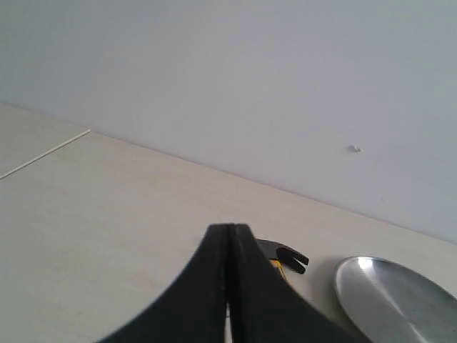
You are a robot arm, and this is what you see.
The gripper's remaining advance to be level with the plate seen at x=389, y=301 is 0.268 m.
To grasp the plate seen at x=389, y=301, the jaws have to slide right.
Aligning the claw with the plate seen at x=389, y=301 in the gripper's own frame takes 0.211 m right and 0.270 m down.
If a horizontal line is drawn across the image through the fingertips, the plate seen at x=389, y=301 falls below it.
